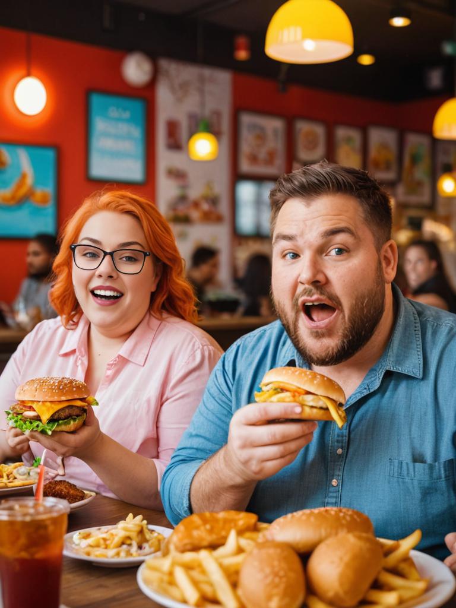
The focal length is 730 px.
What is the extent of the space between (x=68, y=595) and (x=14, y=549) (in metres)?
0.23

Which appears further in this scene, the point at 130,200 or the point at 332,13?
the point at 332,13

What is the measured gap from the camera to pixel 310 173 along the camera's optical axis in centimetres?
180

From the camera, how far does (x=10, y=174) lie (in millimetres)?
7391

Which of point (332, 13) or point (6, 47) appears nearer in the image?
point (332, 13)

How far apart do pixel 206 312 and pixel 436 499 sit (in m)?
6.15

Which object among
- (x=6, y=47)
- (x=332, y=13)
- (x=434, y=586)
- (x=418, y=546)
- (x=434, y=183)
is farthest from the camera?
(x=434, y=183)

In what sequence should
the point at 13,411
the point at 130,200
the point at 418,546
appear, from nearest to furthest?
the point at 418,546
the point at 13,411
the point at 130,200

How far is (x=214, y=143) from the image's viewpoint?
7.99 m

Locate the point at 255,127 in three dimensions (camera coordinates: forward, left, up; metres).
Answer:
(9.50, -0.36, 2.28)

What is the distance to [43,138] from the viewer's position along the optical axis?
7.70 metres

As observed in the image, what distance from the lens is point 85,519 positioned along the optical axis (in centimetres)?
176

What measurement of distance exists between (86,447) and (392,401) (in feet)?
2.66

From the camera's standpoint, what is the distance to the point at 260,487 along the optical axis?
1783mm

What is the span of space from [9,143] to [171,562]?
22.5 ft

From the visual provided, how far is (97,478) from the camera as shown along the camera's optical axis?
226cm

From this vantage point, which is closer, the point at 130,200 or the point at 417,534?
the point at 417,534

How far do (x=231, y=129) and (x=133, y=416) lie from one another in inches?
293

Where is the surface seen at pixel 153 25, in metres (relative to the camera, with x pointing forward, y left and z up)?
(8.16, 0.83, 3.09)

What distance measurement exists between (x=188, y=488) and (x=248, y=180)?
317 inches

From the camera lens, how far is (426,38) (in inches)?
357

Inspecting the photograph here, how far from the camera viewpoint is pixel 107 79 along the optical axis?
8.15 m

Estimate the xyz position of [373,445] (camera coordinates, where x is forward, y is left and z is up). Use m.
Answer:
(1.70, -0.34, -0.33)
